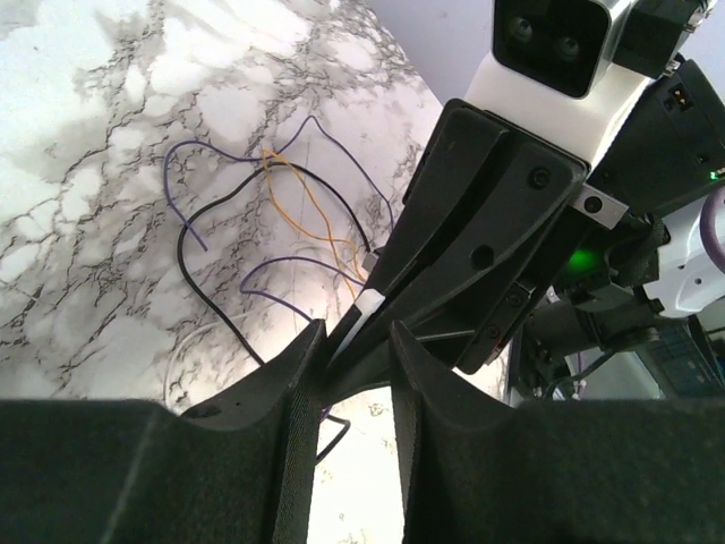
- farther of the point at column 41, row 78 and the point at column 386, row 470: The point at column 386, row 470.
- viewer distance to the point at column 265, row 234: 29.0 centimeters.
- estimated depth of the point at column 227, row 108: 31.3 centimeters.
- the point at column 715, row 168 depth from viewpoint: 18.7 centimeters.
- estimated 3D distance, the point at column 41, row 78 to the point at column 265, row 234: 14.1 centimeters.
